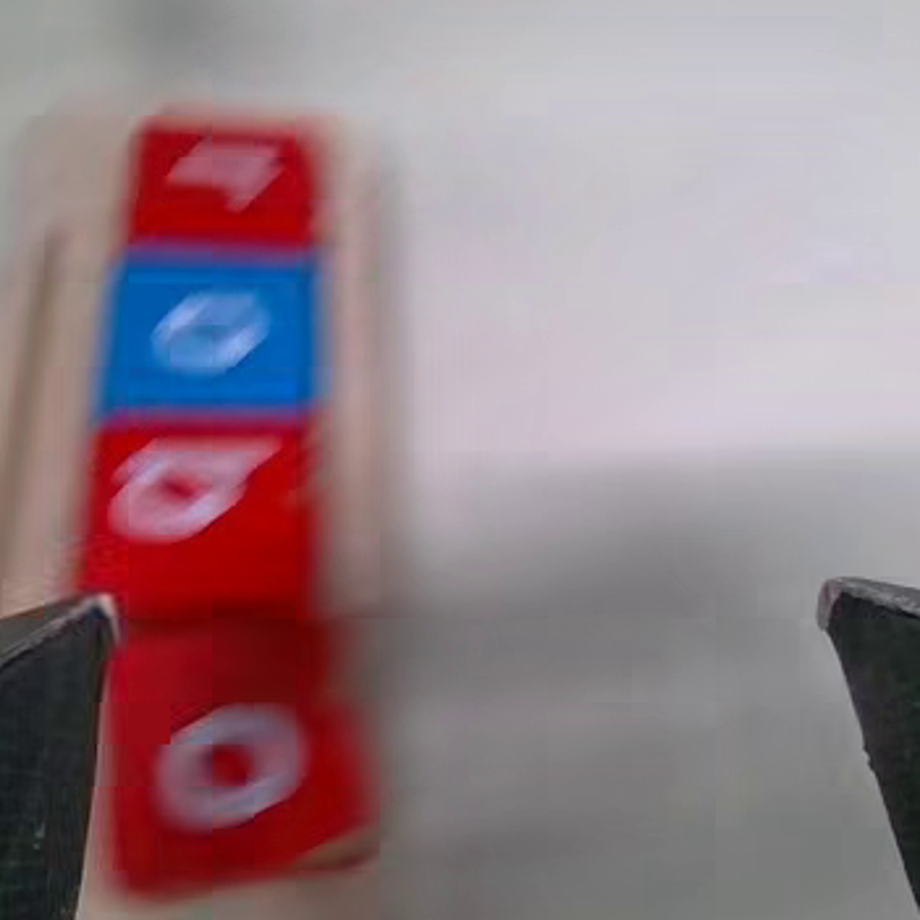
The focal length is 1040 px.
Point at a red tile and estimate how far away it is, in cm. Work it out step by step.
Location: (213, 184)
Edges: (134, 181), (314, 187)
Size in the image = sqrt((314 - 134)**2 + (187 - 181)**2) = 180 px
Physical size ~ 3.1 cm
Distance from the camera = focal length * physical size / size in the image = 1040 * 3.1 / 180 = 17.9 cm
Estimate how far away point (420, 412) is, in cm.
16.3
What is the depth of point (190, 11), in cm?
20.5
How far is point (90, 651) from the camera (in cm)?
9.6
